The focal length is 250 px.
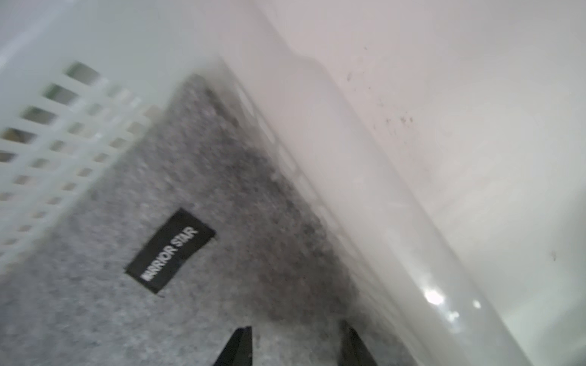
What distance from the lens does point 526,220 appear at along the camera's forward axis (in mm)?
149

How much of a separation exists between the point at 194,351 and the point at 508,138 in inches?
7.88

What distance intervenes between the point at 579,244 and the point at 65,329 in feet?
0.909

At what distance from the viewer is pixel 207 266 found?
115 mm

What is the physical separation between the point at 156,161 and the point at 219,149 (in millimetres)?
29

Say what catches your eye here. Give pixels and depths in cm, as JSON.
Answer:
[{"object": "scarf", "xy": [85, 325], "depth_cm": 11.6}, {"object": "black label", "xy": [169, 250], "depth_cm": 11.5}]

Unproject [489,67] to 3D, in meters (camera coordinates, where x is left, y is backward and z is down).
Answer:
(-0.112, -0.149, -0.061)

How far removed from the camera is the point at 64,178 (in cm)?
10.5

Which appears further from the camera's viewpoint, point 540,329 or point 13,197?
point 540,329

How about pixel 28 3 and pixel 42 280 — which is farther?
pixel 42 280

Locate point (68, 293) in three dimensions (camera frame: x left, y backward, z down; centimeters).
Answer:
(10.5, -11.5, 4.8)

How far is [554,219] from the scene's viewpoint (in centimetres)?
14.8

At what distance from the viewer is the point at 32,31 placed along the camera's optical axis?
7.0cm

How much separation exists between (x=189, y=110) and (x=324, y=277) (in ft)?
0.304

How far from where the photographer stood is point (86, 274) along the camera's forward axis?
11.5 centimetres

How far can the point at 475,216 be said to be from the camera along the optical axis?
15.2 centimetres

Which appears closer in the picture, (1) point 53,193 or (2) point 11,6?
(2) point 11,6

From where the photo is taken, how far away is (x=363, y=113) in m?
0.156
